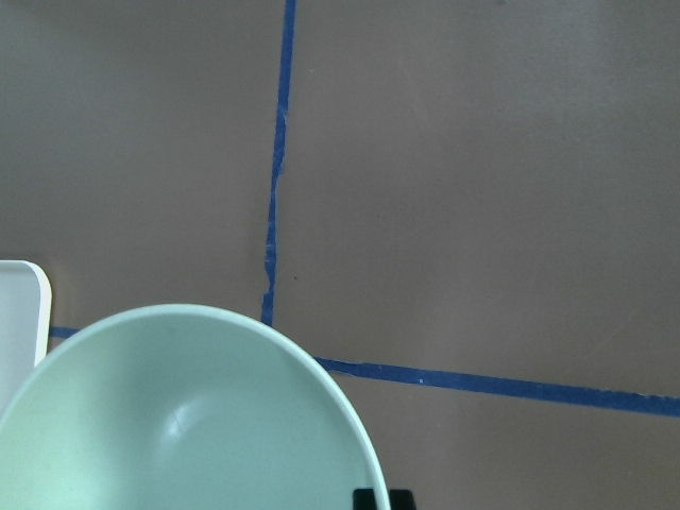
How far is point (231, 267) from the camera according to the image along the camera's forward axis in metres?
0.37

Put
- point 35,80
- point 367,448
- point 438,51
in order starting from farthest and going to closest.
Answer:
point 35,80
point 438,51
point 367,448

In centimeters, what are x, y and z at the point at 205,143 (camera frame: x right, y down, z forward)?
(-10.8, -8.7, 39.0)

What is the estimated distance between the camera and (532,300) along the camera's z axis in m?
0.28

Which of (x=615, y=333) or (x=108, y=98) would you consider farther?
(x=108, y=98)

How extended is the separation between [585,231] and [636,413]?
0.332ft

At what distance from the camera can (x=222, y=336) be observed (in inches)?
7.19

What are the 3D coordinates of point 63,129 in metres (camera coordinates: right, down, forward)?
(-0.260, -0.117, 0.459)

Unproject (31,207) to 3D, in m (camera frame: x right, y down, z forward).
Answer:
(-0.295, -0.043, 0.466)

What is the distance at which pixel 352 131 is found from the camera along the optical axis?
0.34 m

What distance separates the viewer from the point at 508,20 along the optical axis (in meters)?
0.30

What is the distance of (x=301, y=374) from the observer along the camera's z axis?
18.4 centimetres

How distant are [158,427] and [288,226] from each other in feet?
0.61

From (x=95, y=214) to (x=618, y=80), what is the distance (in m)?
0.41

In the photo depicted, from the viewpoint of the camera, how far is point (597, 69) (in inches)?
11.12

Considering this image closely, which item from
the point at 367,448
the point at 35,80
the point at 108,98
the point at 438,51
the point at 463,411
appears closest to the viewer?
the point at 367,448

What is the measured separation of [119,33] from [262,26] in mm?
154

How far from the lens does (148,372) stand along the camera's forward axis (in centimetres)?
18.6

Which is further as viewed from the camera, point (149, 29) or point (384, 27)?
point (149, 29)

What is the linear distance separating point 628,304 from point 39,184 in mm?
493

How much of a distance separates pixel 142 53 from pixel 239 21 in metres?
0.10

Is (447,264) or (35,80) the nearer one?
(447,264)

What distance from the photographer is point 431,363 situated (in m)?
0.30
